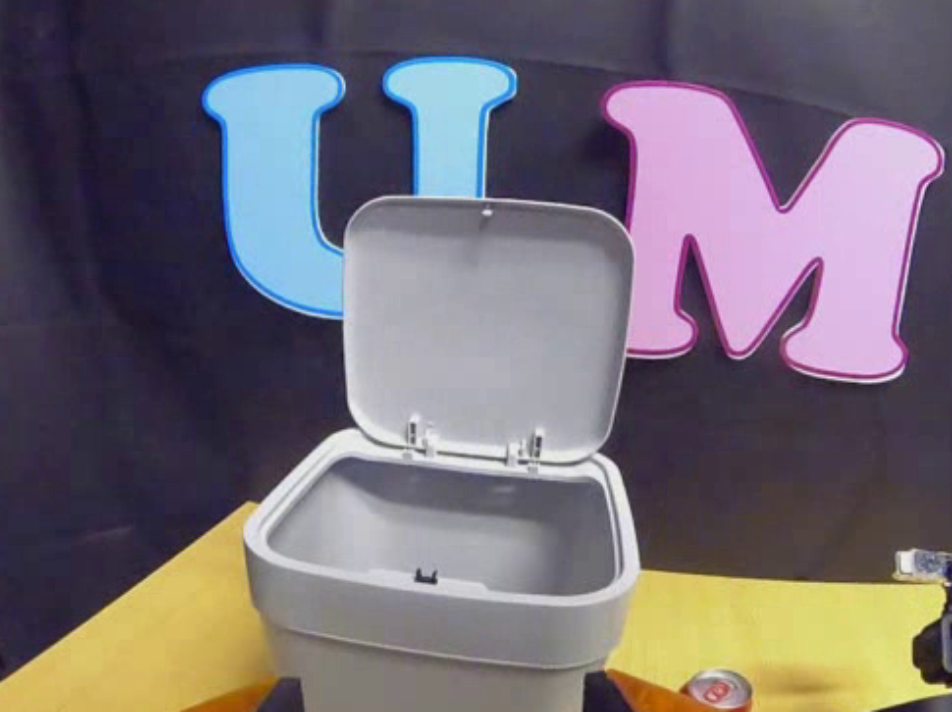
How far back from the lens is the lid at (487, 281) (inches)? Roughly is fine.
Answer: Estimated at 16 inches.
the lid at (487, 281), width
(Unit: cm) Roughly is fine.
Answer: It's about 20 centimeters across.
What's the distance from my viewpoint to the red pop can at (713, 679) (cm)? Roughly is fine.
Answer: I'd estimate 43 centimeters.
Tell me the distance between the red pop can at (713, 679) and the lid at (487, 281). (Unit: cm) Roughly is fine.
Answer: roughly 39 centimeters
